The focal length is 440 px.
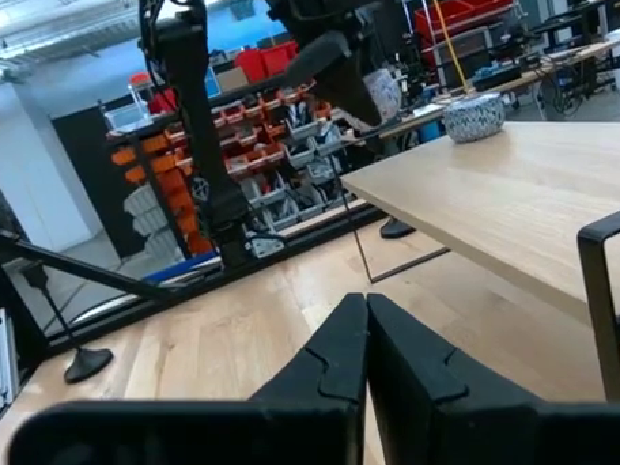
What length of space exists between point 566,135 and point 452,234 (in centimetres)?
18.6

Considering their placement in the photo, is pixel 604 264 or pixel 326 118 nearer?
pixel 604 264

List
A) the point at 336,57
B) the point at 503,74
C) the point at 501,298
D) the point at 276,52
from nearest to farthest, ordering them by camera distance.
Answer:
1. the point at 336,57
2. the point at 501,298
3. the point at 276,52
4. the point at 503,74

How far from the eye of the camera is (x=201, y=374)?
20.11 inches

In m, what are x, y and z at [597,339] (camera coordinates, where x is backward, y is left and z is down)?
(-0.157, -0.106, 0.039)

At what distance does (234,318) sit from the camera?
2.045ft

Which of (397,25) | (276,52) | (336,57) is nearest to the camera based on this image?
(336,57)

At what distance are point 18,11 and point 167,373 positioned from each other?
472.0 cm

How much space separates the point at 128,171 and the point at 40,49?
2227mm

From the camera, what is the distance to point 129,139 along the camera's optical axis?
111.14 inches

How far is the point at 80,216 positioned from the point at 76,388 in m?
4.52

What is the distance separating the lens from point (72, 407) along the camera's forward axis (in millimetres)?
35

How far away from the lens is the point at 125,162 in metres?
2.95

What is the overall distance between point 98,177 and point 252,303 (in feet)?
12.48

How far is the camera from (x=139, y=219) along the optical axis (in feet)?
10.14

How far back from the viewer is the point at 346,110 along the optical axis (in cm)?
42.6

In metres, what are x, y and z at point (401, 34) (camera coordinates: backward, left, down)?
(-4.154, -0.876, -1.879)

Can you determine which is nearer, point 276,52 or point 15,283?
point 15,283

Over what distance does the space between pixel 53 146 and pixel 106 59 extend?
1018 mm

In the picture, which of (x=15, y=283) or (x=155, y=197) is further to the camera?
(x=155, y=197)

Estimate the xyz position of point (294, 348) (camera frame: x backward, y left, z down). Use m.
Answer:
(-0.493, 0.017, 0.130)

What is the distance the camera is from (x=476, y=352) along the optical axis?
0.38 meters

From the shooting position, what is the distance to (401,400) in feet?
0.24
